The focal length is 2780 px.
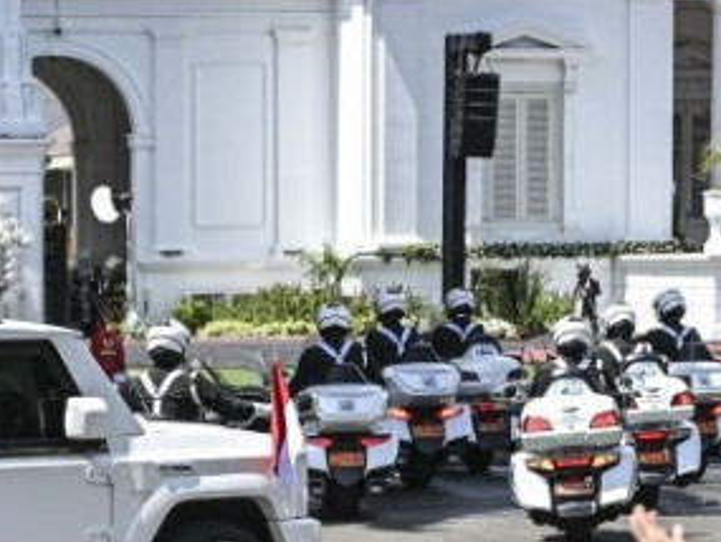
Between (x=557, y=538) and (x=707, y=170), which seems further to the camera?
(x=707, y=170)

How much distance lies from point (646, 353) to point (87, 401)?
9799 millimetres

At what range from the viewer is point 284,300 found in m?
46.7

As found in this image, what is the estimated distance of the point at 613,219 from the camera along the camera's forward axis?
165 feet

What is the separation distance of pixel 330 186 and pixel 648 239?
585cm

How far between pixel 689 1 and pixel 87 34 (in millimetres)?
12606

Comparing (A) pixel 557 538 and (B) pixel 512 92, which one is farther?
(B) pixel 512 92

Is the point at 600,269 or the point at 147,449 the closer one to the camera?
the point at 147,449

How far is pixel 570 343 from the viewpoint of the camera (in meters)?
19.4

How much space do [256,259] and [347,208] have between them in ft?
6.05

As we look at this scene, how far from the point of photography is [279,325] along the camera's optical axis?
45815mm

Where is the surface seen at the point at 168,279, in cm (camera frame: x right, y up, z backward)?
(-335, -16, -4846)

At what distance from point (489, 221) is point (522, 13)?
3724 millimetres

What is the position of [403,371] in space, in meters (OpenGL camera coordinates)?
(0.35, -0.81, -22.56)

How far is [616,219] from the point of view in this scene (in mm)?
50377

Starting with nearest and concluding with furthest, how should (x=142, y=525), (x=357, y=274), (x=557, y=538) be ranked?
(x=142, y=525) → (x=557, y=538) → (x=357, y=274)

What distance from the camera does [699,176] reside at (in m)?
55.5

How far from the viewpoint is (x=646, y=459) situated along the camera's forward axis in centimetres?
2059

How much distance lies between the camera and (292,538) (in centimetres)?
1284

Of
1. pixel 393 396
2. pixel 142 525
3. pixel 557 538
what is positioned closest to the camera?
pixel 142 525

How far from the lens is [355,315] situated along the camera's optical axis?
43389 mm

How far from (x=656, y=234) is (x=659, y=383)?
3006cm

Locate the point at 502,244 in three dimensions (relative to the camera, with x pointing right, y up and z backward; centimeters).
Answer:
(248, 47, -4921)
